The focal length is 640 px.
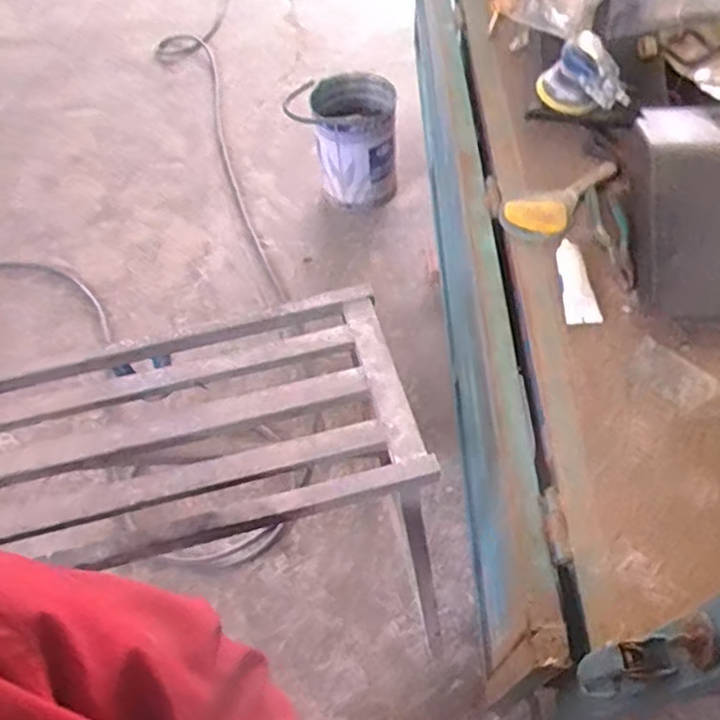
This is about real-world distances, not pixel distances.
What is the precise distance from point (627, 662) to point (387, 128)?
6.043ft

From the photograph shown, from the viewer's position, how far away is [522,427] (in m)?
0.910

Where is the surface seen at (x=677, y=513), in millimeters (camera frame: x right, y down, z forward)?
(397, 193, 807)

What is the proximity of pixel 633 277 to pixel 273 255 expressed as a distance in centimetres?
138.0

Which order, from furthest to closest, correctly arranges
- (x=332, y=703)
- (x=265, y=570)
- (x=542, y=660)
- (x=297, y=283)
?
(x=297, y=283), (x=265, y=570), (x=332, y=703), (x=542, y=660)

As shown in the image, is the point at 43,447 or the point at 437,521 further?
the point at 437,521

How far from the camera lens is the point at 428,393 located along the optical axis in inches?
74.19

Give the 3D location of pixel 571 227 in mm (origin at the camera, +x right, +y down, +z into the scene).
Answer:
(352, -220, 1073)

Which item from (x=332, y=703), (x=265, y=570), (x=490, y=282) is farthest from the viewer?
(x=265, y=570)

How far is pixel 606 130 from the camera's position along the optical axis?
1.154m

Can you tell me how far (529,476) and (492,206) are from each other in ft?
1.676

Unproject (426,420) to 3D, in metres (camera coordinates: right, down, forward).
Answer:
(0.188, 0.172, 1.830)

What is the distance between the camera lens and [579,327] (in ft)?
3.168

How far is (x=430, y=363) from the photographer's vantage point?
1936 mm

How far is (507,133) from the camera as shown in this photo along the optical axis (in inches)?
48.15

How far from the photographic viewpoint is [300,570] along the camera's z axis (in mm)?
1536

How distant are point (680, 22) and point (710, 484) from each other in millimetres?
971

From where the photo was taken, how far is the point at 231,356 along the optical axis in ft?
3.388

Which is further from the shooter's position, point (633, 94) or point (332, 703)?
point (332, 703)

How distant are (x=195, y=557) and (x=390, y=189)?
1338mm

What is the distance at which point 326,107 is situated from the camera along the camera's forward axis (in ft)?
7.136

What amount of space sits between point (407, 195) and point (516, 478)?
1524 mm

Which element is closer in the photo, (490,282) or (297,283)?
(490,282)
